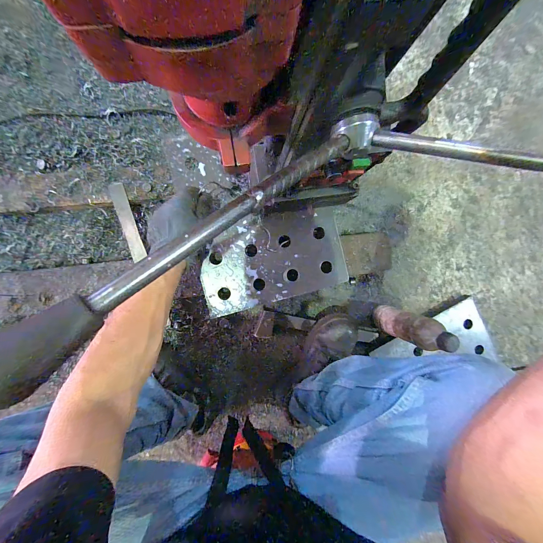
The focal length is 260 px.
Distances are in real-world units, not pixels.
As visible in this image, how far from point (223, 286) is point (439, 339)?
42.1 centimetres

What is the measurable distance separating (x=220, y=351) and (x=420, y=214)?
629 mm

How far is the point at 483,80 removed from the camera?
683mm

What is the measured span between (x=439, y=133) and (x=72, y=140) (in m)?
0.89

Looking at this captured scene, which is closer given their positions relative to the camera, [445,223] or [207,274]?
[207,274]

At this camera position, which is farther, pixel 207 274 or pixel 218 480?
pixel 207 274

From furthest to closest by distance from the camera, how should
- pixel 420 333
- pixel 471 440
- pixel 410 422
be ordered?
pixel 420 333, pixel 410 422, pixel 471 440

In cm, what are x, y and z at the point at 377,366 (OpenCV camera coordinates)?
(19.0, 17.0, 46.0)

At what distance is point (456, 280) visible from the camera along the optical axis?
685mm

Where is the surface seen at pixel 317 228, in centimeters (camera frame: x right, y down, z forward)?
(9.7, -9.1, 54.9)

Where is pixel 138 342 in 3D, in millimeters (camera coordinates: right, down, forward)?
(-154, 83, 299)

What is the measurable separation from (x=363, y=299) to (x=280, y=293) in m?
0.24

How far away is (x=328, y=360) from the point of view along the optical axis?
57.2 centimetres

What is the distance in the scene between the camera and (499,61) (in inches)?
27.25

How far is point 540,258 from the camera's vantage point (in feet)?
2.31

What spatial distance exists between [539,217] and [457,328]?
1.301 ft

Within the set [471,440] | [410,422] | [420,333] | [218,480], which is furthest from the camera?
[420,333]

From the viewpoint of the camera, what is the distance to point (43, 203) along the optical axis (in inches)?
21.17

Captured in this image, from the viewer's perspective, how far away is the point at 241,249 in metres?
0.53

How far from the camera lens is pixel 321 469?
36.2cm

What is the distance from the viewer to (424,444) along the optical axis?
295mm

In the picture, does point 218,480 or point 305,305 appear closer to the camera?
point 218,480

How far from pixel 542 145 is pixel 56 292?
4.335 feet
